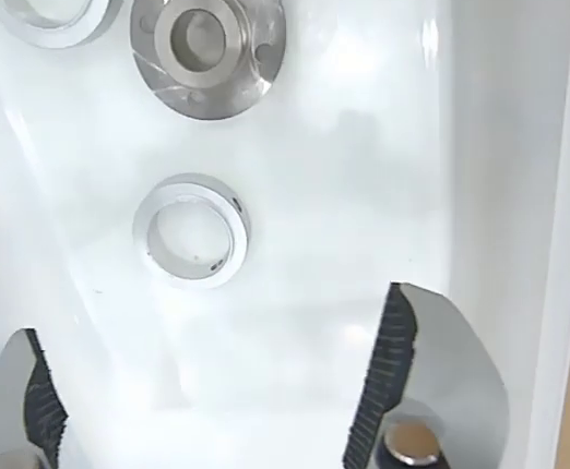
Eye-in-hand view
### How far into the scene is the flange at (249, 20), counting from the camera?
Roughly 18.9 centimetres from the viewpoint.

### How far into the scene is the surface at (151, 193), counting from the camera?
Roughly 22.1 centimetres from the viewpoint.

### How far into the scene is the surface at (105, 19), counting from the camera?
Roughly 19.8 centimetres from the viewpoint.

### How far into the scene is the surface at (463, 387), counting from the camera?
Roughly 9.5 centimetres from the viewpoint.

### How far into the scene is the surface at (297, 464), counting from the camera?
Roughly 28.9 centimetres from the viewpoint.

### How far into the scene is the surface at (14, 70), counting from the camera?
Roughly 21.3 centimetres from the viewpoint.

